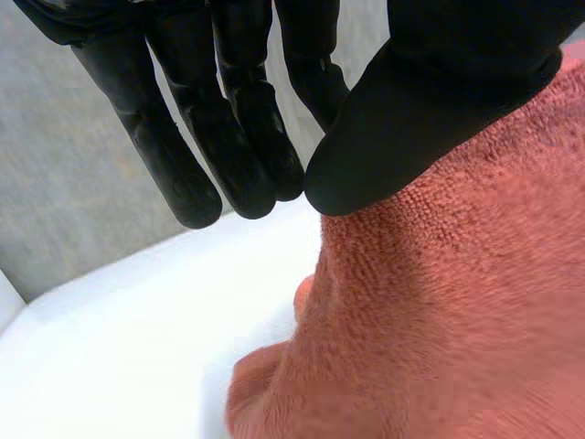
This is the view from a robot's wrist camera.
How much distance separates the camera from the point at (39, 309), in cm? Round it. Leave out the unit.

57

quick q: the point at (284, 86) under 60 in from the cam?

yes

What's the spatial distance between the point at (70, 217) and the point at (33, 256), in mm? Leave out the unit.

95

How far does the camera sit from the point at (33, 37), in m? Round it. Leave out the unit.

0.54

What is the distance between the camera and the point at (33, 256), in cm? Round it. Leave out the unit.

62

